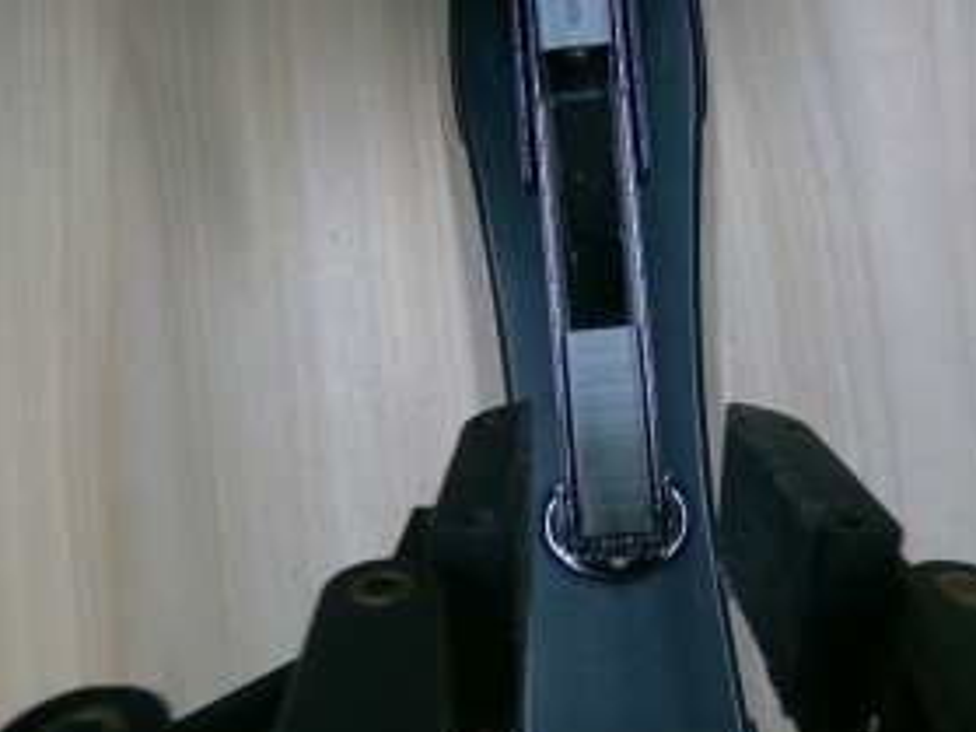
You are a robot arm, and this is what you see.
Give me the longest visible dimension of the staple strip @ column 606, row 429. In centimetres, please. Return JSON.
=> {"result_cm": 3.4}
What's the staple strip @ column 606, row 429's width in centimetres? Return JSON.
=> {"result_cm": 1.1}
